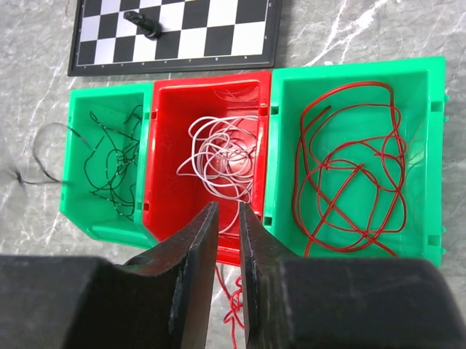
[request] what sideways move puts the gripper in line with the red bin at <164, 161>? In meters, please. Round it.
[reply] 0.07 to the left
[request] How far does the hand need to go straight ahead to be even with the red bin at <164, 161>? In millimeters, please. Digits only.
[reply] 110
